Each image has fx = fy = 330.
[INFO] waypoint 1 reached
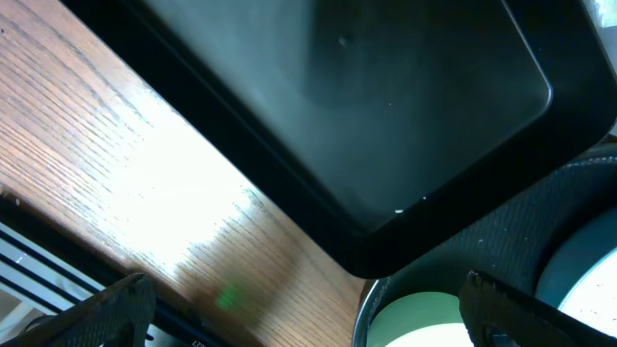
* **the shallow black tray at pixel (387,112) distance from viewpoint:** 21.7 centimetres
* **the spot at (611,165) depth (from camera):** 23.2 centimetres
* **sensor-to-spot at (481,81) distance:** 20.9 centimetres
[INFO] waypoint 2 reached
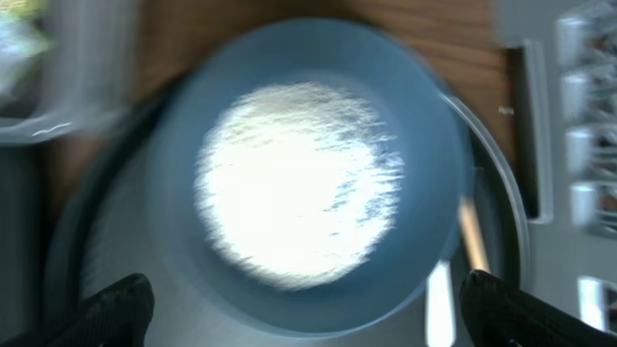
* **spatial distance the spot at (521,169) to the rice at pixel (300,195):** 20.0 centimetres
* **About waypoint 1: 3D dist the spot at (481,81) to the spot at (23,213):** 34.3 centimetres
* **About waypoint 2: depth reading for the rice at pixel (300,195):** 24.6 centimetres
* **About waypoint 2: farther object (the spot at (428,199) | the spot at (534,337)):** the spot at (428,199)
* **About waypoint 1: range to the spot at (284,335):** 30.4 centimetres
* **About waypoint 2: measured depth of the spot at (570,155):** 23.8 centimetres
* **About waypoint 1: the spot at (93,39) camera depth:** 19.9 centimetres
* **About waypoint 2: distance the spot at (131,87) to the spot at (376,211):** 20.1 centimetres
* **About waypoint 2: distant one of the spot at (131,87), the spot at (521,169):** the spot at (521,169)
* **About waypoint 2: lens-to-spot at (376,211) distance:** 25.9 centimetres
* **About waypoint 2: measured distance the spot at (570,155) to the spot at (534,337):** 23.0 centimetres
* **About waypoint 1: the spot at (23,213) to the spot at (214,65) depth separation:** 4.2 centimetres
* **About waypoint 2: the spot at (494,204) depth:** 28.1 centimetres
